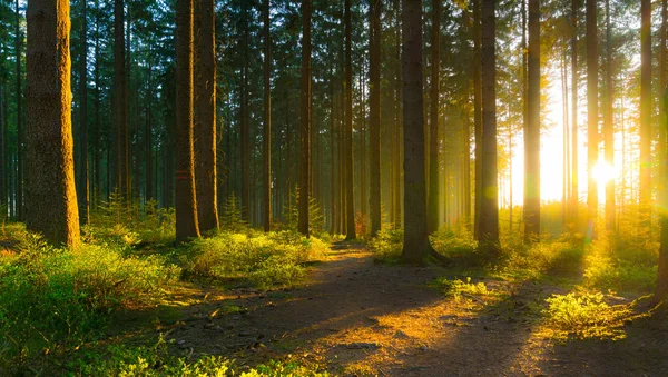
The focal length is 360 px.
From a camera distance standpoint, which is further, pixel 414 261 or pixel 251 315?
pixel 414 261

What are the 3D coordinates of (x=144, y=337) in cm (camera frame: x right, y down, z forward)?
(-212, 167, 405)

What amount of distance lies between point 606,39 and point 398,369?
25.3m

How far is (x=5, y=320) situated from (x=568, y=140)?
3183 cm

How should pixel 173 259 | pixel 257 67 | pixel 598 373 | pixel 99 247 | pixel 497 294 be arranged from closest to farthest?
pixel 598 373, pixel 99 247, pixel 497 294, pixel 173 259, pixel 257 67

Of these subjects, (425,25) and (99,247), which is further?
(425,25)

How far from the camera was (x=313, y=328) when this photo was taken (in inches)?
195

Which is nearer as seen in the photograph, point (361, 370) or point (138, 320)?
point (361, 370)

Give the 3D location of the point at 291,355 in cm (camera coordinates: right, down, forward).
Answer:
(-46, 180, 391)

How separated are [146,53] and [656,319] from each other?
38.1 meters

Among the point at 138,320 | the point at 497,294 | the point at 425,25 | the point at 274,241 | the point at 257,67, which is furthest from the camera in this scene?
the point at 257,67

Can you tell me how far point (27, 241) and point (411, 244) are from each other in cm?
798

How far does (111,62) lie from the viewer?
84.6 feet

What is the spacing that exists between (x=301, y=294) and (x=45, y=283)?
3981mm

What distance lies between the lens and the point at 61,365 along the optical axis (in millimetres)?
3053

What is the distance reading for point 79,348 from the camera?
3508 mm

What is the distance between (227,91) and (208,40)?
964 cm

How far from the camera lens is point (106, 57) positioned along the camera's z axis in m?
26.0

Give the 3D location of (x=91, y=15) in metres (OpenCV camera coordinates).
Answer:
(-14.74, -10.58, 22.09)

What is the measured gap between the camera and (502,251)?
10227 millimetres

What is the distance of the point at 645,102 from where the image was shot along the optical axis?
14391mm

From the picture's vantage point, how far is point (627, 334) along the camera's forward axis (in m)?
4.33

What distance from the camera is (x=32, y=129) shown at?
19.3 ft
